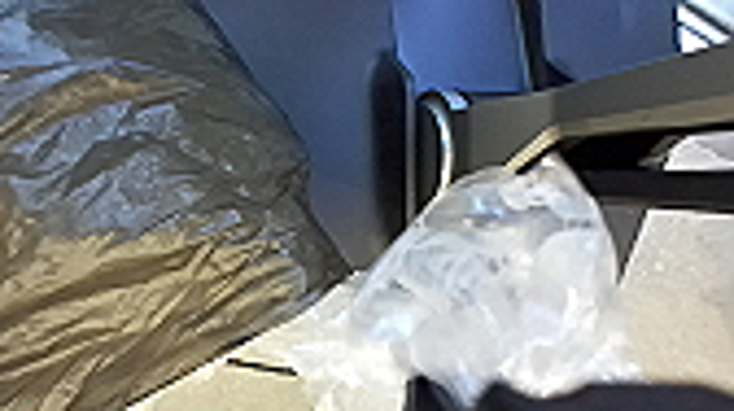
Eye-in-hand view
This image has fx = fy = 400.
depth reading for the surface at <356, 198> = 40cm
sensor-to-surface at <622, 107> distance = 21cm
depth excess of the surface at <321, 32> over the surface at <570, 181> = 22cm
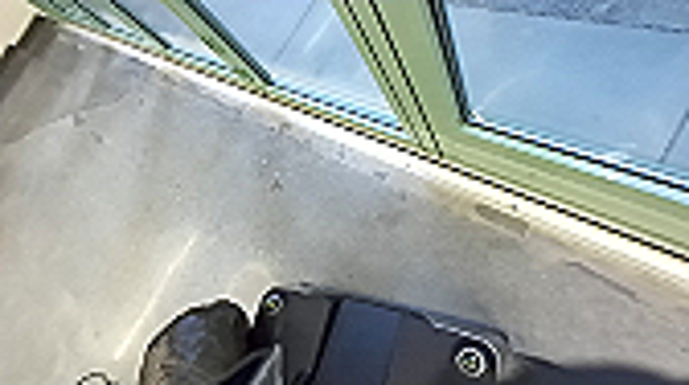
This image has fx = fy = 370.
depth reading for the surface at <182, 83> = 204cm
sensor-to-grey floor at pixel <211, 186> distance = 167cm
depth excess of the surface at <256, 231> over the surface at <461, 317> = 42cm
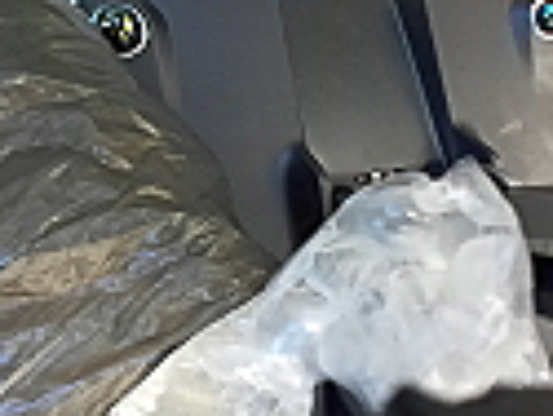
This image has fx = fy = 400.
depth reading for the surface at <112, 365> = 12cm
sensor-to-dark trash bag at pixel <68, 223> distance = 13cm
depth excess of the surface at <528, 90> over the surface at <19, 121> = 40cm
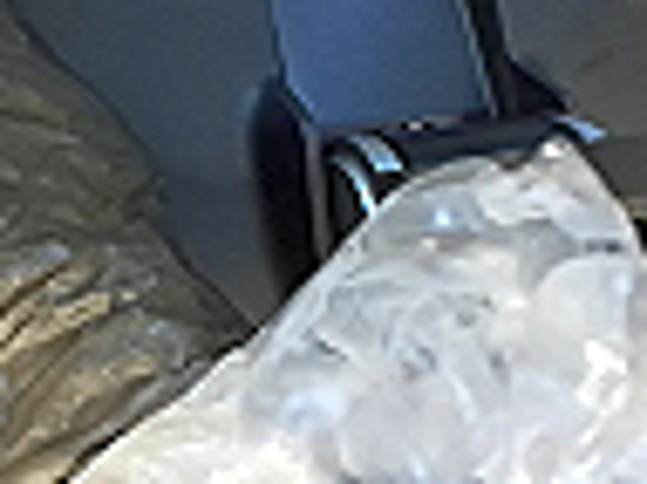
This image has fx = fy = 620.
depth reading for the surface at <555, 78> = 53cm
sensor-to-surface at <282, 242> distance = 42cm
